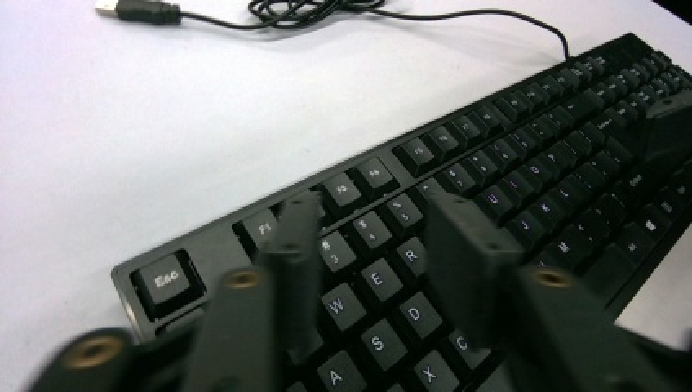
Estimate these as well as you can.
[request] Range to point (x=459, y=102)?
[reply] about 24.3 cm
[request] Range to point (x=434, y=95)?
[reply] about 24.1 cm
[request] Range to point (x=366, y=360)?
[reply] about 12.3 cm
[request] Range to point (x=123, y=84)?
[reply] about 18.7 cm
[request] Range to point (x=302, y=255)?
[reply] about 7.6 cm
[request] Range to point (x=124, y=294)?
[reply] about 11.8 cm
